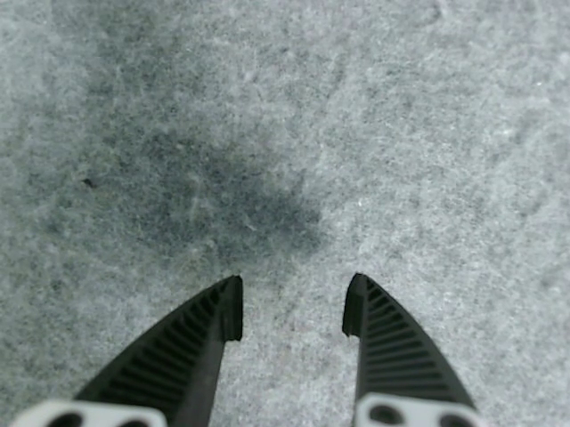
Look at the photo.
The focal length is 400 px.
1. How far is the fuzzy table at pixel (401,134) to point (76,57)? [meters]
0.123 meters.
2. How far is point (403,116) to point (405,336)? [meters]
0.086 meters.
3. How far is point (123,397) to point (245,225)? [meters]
0.078 meters.
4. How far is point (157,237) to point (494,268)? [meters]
0.125 meters.
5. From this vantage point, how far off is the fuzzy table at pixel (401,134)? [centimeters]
15.0 centimeters.
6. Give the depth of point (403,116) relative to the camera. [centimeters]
15.0 centimeters.
